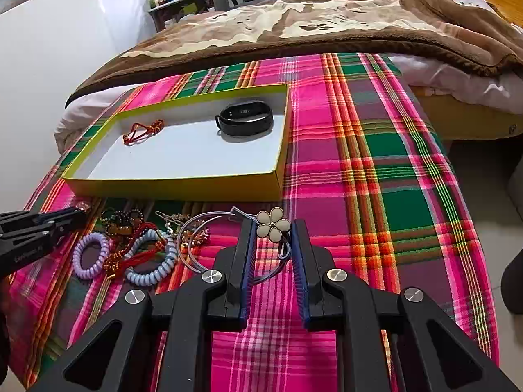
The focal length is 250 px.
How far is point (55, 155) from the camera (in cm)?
112.8
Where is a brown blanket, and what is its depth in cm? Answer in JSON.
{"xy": [406, 16], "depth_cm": 90.8}
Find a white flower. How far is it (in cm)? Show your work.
Location: (271, 226)
Edges: (273, 207), (273, 242)
Span in the image = 242 - 207 = 35 px
True span ~ 1.7 cm
Depth = focal length * true span / span in the image = 250 * 1.7 / 35 = 12.1 cm
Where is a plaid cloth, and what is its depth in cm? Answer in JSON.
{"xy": [371, 182], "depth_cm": 20.0}
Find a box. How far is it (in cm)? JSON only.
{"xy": [189, 160], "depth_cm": 26.3}
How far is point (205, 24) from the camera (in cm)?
121.9
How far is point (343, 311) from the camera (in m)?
0.06
